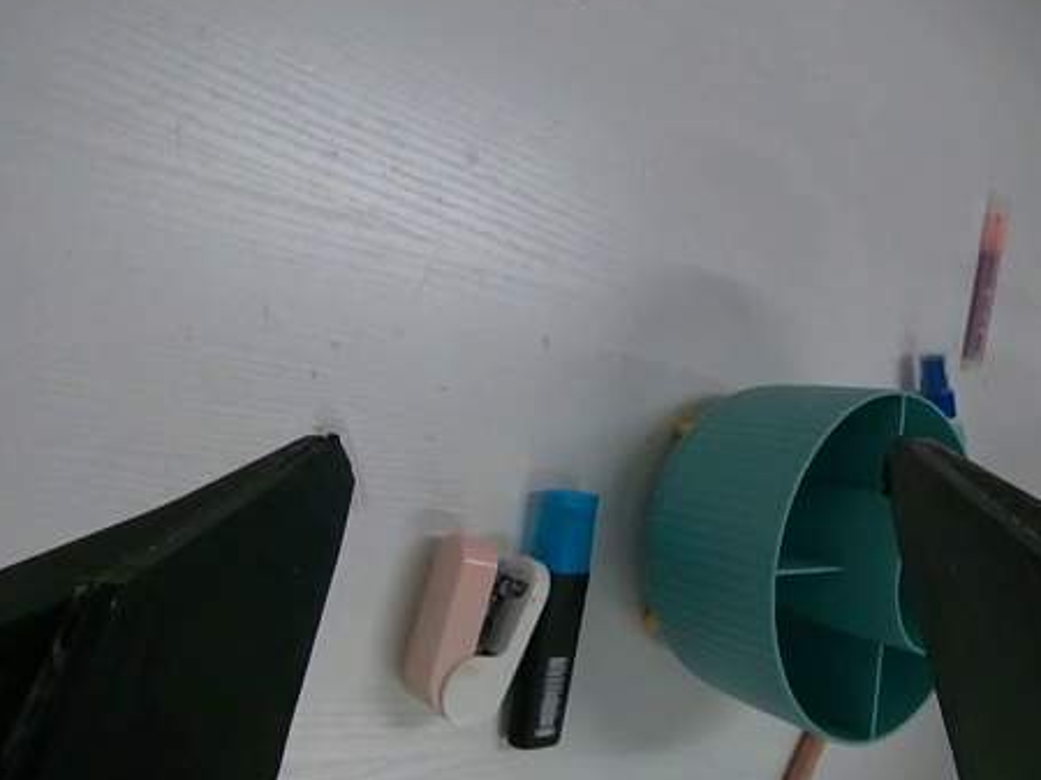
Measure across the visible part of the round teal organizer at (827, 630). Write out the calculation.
Real size ≈ 13.3 cm
Edges: (775, 716), (817, 388)
Size in the image = √((817 - 775)² + (716 - 388)²) = 331 px
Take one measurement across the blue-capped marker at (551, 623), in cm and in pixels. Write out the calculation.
Real size ≈ 10.5 cm
Edges: (536, 747), (569, 490)
Size in the image = √((569 - 536)² + (747 - 490)²) = 259 px
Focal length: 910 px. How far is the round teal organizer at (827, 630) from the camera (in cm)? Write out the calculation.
Depth = focal length · real size / size in the image = 910 · 13.3 / 331 = 36.6 cm
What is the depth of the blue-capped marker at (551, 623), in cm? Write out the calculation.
Depth = focal length · real size / size in the image = 910 · 10.5 / 259 = 36.9 cm
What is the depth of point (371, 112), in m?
0.326
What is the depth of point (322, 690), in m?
0.319
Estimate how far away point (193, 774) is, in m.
0.100
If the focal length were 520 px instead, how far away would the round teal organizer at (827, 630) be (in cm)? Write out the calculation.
Depth = focal length · real size / size in the image = 520 · 13.3 / 331 = 20.9 cm
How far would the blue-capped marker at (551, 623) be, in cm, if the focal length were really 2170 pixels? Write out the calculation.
Depth = focal length · real size / size in the image = 2170 · 10.5 / 259 = 88.0 cm
